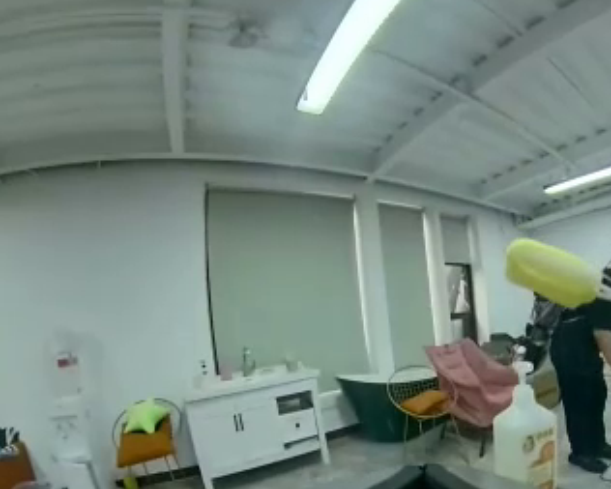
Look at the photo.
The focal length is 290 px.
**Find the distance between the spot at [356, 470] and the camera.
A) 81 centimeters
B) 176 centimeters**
B

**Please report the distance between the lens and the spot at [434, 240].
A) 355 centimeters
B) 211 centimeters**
A

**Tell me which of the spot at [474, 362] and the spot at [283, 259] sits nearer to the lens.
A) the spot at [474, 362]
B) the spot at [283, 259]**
A

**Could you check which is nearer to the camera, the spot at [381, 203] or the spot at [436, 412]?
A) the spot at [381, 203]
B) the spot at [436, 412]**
B

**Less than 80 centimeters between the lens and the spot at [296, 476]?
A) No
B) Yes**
A

